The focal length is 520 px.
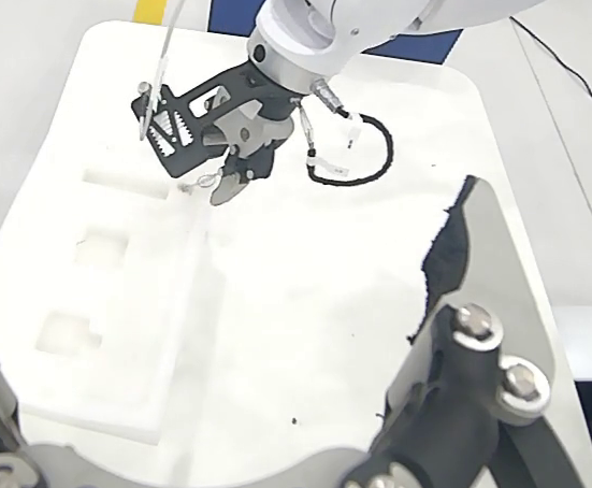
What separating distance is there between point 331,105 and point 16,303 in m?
0.334

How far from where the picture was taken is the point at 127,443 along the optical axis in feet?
1.505

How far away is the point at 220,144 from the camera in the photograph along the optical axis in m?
0.456

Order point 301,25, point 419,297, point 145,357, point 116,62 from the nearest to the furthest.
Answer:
point 301,25
point 145,357
point 419,297
point 116,62

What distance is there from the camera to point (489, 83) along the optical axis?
1.798m

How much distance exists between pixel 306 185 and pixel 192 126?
289 millimetres

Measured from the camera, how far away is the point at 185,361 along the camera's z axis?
0.505 metres

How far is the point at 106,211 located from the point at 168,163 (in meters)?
0.188

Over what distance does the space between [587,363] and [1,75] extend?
4.918ft

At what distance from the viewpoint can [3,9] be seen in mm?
1428

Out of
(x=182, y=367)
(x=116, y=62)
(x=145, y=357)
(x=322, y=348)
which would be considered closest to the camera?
(x=145, y=357)

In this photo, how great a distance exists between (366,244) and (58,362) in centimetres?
35.4

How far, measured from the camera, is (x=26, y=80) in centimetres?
132.4

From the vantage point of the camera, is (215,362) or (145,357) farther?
(215,362)

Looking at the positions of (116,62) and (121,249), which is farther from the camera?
(116,62)

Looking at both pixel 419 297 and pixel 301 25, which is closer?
pixel 301 25

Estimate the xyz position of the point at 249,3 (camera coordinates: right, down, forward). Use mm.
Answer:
(-68, -384, 783)

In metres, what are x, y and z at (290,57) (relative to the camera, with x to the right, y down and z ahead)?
(-0.002, -0.136, 0.370)

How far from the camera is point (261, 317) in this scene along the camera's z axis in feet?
1.795

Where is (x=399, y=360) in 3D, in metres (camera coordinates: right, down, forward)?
(0.100, 0.114, 0.564)

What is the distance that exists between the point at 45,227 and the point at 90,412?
187 mm

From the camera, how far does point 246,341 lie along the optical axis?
1.743 feet

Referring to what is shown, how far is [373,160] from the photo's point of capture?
686 millimetres
